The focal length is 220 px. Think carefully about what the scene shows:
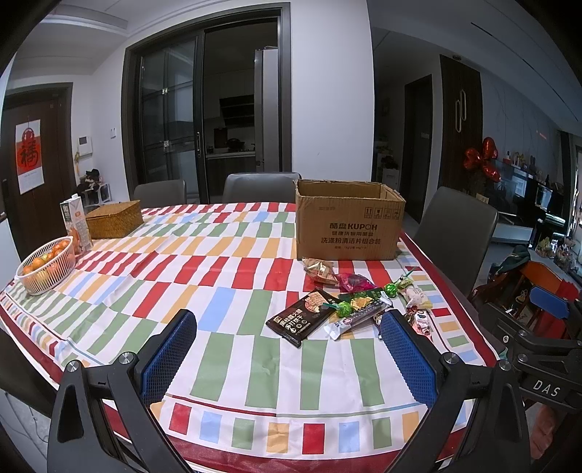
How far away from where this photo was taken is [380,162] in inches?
138.12

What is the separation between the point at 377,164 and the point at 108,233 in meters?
3.990

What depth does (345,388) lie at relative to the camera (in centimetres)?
22.5

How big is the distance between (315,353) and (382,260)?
303 millimetres

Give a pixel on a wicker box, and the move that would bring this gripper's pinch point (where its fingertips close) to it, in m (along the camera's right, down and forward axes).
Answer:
(115,218), offset (-0.600, -0.137, 0.472)

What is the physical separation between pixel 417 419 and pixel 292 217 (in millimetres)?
664

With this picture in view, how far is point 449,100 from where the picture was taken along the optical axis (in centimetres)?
162.0

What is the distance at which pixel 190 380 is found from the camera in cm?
22.8

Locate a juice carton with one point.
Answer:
(76, 227)

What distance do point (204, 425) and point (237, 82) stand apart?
406.0 centimetres

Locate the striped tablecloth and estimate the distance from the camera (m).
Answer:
[226, 364], 0.260 m

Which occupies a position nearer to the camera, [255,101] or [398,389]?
[398,389]

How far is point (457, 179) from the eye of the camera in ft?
6.712

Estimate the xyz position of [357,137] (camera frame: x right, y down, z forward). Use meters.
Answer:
(0.491, -0.787, 1.408)

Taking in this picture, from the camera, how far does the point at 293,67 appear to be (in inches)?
47.06

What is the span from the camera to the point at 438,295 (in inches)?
14.40

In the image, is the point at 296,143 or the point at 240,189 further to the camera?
the point at 296,143

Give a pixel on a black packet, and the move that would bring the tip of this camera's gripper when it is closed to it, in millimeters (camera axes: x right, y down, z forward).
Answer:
(302, 320), offset (21, 73, 186)

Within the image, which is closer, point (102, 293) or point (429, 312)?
point (429, 312)

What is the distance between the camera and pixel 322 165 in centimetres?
152.7

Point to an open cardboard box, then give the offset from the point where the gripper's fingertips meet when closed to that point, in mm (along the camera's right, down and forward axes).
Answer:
(347, 221), offset (122, -88, 315)

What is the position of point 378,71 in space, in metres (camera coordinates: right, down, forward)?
(1.543, -2.996, 2.695)
